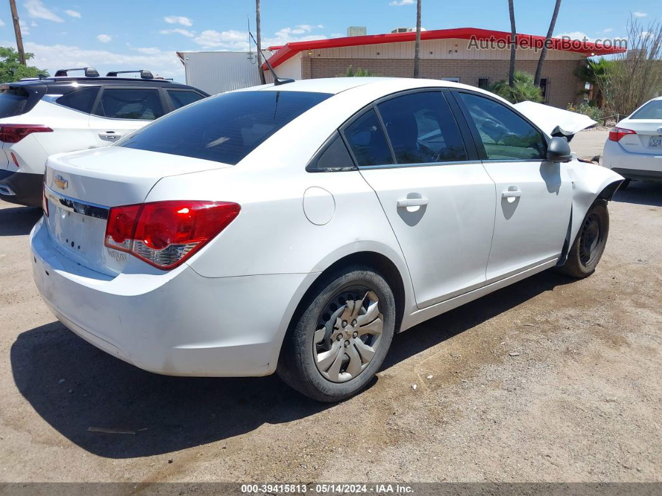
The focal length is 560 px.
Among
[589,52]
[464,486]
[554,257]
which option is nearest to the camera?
[464,486]

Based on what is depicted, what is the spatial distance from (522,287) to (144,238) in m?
3.61

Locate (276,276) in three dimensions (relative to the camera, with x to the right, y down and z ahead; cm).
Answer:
(-25, 13, 254)

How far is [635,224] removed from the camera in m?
7.18

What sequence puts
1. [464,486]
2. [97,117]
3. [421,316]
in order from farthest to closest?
[97,117] → [421,316] → [464,486]

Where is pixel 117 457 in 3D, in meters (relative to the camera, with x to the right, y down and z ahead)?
(-0.99, 0.97, 2.59)

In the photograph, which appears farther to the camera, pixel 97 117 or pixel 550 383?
pixel 97 117

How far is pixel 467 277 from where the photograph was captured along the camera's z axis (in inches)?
143

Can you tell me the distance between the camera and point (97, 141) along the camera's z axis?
6.84m

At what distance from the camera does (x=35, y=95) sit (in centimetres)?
654

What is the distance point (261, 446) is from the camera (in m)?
2.69

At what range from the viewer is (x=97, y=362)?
11.4 ft

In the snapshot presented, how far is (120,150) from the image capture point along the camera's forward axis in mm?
3119

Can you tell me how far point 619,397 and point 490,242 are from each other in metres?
1.19

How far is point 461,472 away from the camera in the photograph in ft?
8.27

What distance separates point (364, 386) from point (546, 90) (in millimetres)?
31559

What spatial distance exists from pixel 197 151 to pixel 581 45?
3120 centimetres

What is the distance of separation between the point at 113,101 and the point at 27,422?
5269mm

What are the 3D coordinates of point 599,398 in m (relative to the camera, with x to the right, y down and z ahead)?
(1.51, 0.85, 3.14)

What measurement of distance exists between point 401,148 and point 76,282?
6.22 ft

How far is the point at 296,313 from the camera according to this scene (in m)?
2.70

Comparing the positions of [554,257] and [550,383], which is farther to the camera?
[554,257]

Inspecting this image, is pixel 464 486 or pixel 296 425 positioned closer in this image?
pixel 464 486
